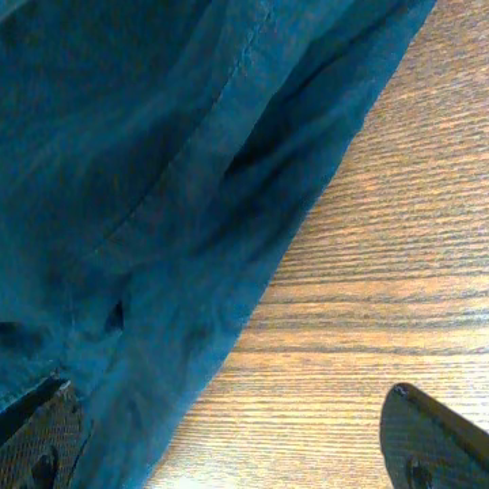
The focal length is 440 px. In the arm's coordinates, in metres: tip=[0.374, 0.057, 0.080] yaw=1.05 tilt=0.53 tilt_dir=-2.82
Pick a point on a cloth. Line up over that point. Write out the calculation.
Cloth: at (72, 154)
Going straight down, the gripper lands at: (321, 312)
Gap right in the picture ≈ -0.114 m
Gap up in the picture ≈ 0.067 m
Picture right, in the arm's axes = (cos(yaw), sin(yaw)) = (cos(1.05), sin(1.05)) = (0.498, 0.867)
Picture up, in the arm's axes = (-sin(yaw), cos(yaw)) = (-0.867, 0.498)
Move = gap right × picture right + gap up × picture up = -0.114 × (0.498, 0.867) + 0.067 × (-0.867, 0.498) = (-0.115, -0.065) m
New position = tip + move = (0.374, 0.057) + (-0.115, -0.065) = (0.259, -0.008) m
Length of the move = √((-0.115)² + (-0.065)²) = 0.132 m
Lined up to begin with (within 0.02 m)? 0.132 ≥ 0.02, so no
